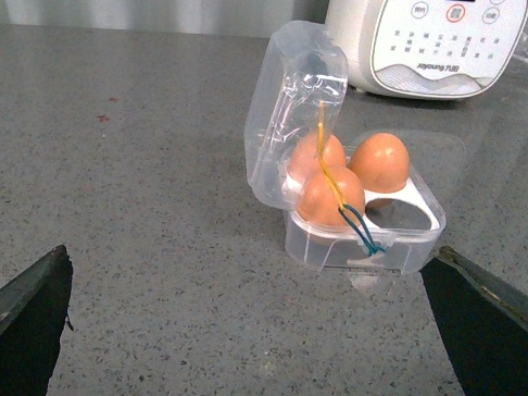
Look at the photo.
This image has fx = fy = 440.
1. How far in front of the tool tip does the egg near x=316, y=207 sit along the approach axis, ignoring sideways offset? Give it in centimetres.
Roughly 13.6 cm.
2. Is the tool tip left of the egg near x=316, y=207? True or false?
True.
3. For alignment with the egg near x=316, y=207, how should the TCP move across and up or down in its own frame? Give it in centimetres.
Right 5.5 cm, down 7.9 cm.
